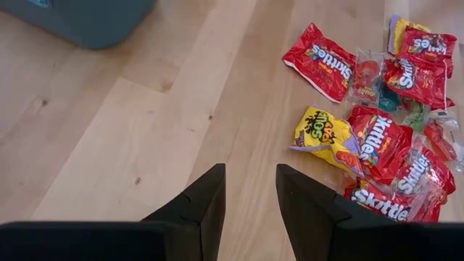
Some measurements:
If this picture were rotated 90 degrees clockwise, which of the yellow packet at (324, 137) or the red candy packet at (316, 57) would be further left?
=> the yellow packet
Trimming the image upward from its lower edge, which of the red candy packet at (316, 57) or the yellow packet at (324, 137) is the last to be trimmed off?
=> the red candy packet
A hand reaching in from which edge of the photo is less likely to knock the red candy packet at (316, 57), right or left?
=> left
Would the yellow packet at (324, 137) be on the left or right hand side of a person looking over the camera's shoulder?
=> right
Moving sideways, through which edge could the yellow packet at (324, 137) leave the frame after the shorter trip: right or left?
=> right
